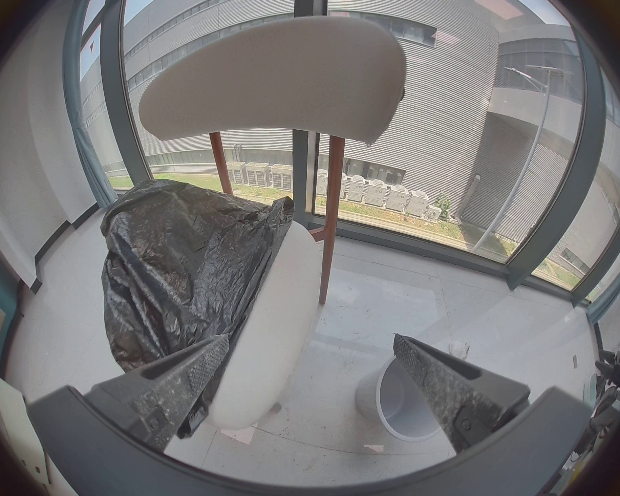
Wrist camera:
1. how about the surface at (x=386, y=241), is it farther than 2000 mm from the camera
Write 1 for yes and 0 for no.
0
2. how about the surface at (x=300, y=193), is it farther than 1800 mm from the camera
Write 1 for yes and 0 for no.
0
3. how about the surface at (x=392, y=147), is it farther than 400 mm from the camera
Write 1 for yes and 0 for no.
1
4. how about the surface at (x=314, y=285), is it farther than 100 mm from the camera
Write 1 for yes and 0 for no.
1
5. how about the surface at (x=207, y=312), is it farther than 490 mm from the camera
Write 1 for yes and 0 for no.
0
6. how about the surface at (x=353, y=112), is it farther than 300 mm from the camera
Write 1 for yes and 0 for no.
0
